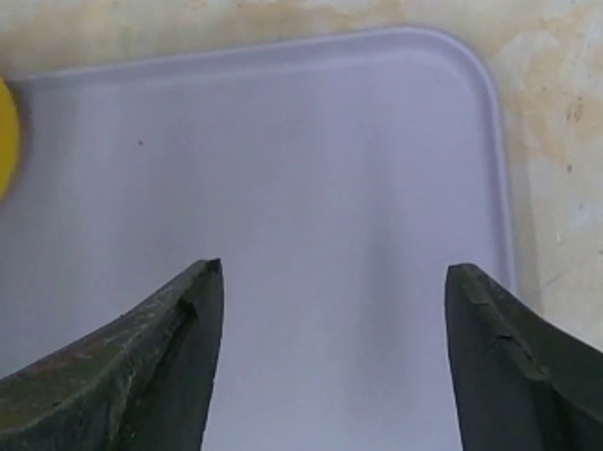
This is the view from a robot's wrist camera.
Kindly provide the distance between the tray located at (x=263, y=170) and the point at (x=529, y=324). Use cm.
The distance of the tray located at (x=263, y=170) from the point at (x=529, y=324) is about 18.7 centimeters.
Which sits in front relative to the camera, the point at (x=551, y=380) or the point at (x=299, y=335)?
Of the point at (x=551, y=380) and the point at (x=299, y=335), the camera is closer to the point at (x=551, y=380).
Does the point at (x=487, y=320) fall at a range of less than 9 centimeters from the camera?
Nope.
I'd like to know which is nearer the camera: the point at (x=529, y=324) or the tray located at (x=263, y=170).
Between the tray located at (x=263, y=170) and the point at (x=529, y=324), the nearer to the camera turns out to be the point at (x=529, y=324).
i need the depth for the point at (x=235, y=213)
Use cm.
The point at (x=235, y=213) appears at a camera distance of 29.1 centimeters.
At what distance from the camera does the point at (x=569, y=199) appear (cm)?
The image puts the point at (x=569, y=199) at a depth of 26.3 centimeters.
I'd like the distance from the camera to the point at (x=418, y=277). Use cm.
In camera coordinates, the point at (x=418, y=277) has a depth of 27.3 centimeters.
